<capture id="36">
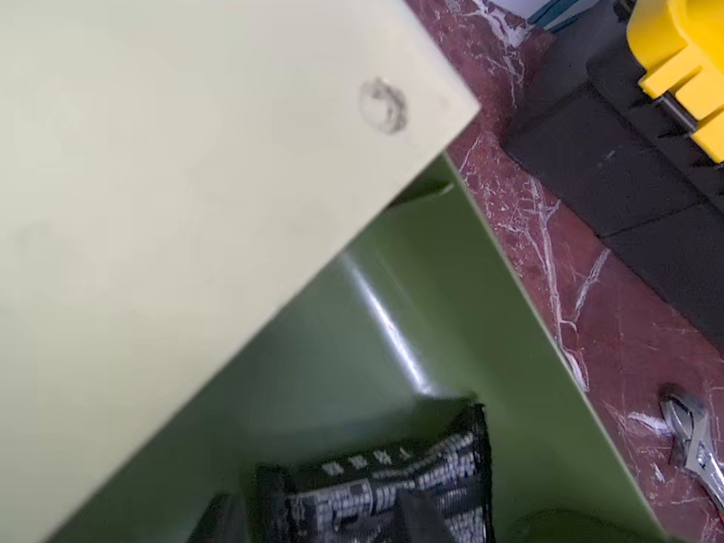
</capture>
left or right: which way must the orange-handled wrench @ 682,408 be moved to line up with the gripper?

left

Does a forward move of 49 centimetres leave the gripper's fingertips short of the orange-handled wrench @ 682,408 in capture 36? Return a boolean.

false

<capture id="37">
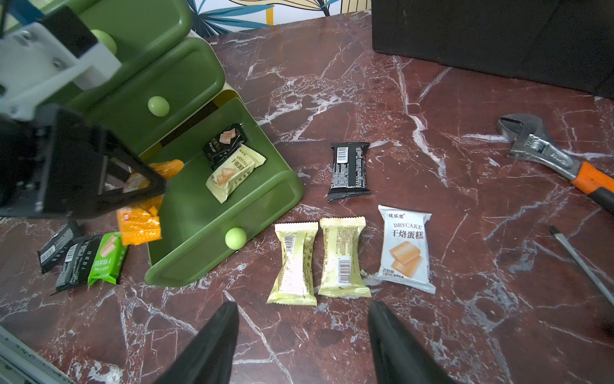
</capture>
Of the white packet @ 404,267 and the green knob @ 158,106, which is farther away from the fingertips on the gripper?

the green knob

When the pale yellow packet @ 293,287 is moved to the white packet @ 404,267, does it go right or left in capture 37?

right

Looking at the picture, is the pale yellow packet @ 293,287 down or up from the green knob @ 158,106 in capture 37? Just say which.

down

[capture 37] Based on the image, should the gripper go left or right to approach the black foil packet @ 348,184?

right

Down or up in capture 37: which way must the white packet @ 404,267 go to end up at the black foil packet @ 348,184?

up

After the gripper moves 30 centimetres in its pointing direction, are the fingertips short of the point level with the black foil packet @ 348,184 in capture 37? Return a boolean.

false

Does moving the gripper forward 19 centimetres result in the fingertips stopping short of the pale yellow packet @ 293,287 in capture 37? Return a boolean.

false

